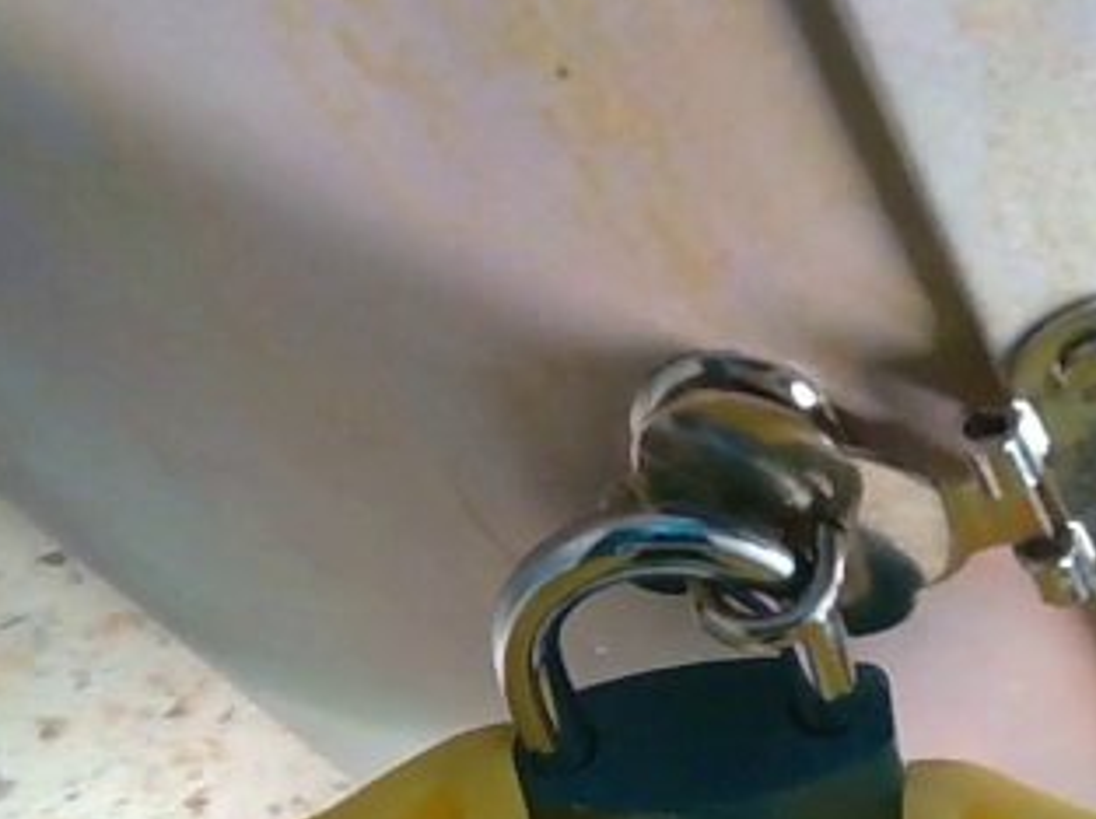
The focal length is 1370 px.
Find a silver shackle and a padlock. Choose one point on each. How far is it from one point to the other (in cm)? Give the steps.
Silver shackle: pixel (611, 551), depth ~ 7.8 cm
Padlock: pixel (719, 796), depth ~ 8.1 cm
Offset across the image ~ 1.6 cm
Depth offset = 8.1 - 7.8 = 0.3 cm
Total distance = sqrt(offset across the image**2 + depth offset**2) = sqrt(1.6**2 + 0.3**2) = 1.6 cm
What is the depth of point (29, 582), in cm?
13.3
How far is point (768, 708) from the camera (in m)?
0.087
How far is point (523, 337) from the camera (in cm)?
7.7
